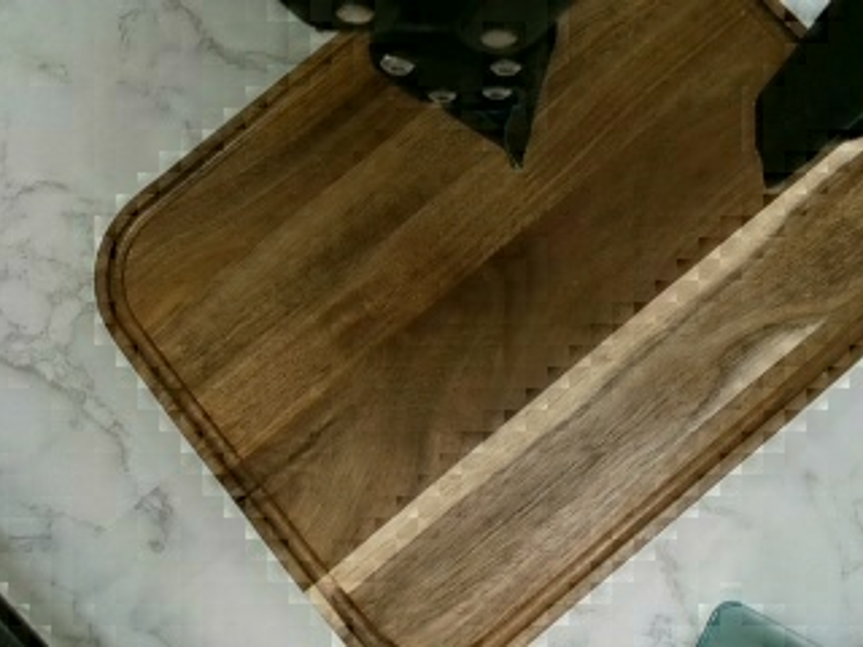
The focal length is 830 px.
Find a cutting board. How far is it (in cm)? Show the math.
Pixel: (465, 351)
Opposite edges: (235, 497), (790, 47)
Apparent span = sqrt((790 - 235)^2 + (497 - 47)^2) = 715 px
Real span: about 37.8 cm
Distance from the camera = focal length * real span / apparent span = 830 * 37.8 / 715 = 43.9 cm
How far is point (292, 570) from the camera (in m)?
0.42
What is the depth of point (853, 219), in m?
0.44
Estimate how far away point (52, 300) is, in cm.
45.4
